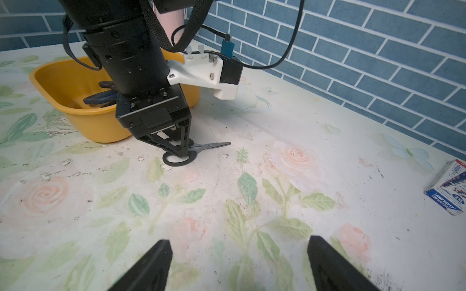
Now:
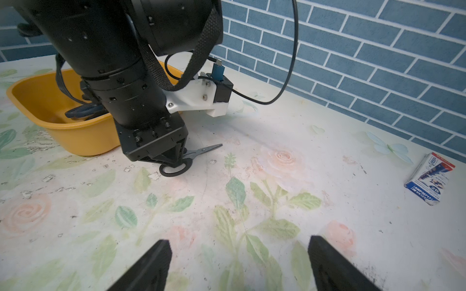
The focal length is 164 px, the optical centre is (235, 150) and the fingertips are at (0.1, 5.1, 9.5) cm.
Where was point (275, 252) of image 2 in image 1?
[286, 251]
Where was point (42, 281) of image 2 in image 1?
[59, 260]
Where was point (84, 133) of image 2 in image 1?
[100, 119]
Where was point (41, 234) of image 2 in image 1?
[59, 216]
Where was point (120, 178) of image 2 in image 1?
[134, 166]
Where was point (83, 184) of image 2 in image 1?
[98, 170]
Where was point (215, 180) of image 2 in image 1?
[227, 174]
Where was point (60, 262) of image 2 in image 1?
[76, 244]
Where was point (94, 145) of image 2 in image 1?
[109, 132]
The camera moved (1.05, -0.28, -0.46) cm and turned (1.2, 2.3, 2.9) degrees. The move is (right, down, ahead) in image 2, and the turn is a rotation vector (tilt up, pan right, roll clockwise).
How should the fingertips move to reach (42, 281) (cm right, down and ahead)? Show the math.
Same point in image 1: (59, 260)
Lens distortion: small
With the camera's turn undone = (59, 260) rotated by (-1.2, -2.3, -2.9) degrees = (48, 280)
Shift in x = 48 - 42 = 6 px, too small to triangulate
Depth by eye: about 15.5 cm
Right of the camera: about -18.4 cm
Down from the camera: about 11.5 cm
From the fingertips = (right, down, depth) - fingertips = (-18.4, 11.5, 15.5) - (0.1, 5.1, 9.5) = (-18.5, 6.4, 6.0) cm
Is that point where the fingertips would close? no
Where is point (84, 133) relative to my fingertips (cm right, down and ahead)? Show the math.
Same point in image 1: (100, 119)
Lens distortion: small
With the camera's turn undone = (100, 119) rotated by (-1.2, -2.3, -2.9) degrees = (88, 129)
Shift in x = 88 - 84 = 4 px, too small to triangulate
Depth by eye: about 22.2 cm
Right of the camera = (x - centre x) * depth / focal length = (84 - 235) * 22.2 / 164 = -20.4 cm
Down from the camera = (y - centre y) * depth / focal length = (133 - 150) * 22.2 / 164 = -2.3 cm
From the fingertips = (right, down, depth) - fingertips = (-20.4, -2.3, 22.2) - (0.1, 5.1, 9.5) = (-20.5, -7.4, 12.7) cm
Is that point where the fingertips would close? no
